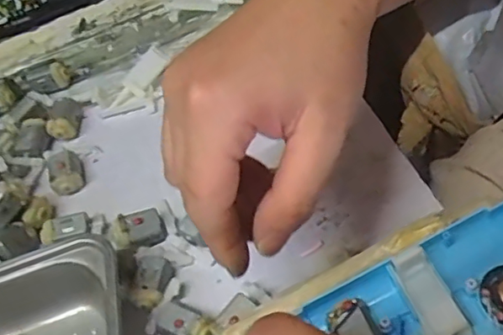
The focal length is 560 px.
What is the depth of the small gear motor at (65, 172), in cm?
37.1
